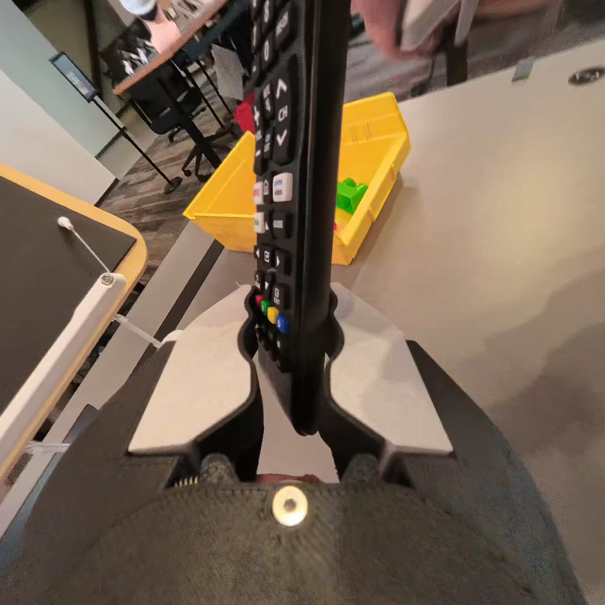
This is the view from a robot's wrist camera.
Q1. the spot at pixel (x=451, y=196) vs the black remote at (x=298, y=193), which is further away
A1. spot at pixel (x=451, y=196)

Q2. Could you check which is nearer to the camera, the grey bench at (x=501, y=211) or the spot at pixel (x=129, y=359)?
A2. grey bench at (x=501, y=211)

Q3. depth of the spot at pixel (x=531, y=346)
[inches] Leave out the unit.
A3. 9.7

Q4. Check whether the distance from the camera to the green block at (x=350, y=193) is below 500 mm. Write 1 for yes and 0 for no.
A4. 1

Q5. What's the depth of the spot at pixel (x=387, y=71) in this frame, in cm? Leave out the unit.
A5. 220.0

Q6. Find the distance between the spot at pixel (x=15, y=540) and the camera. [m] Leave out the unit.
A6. 0.382

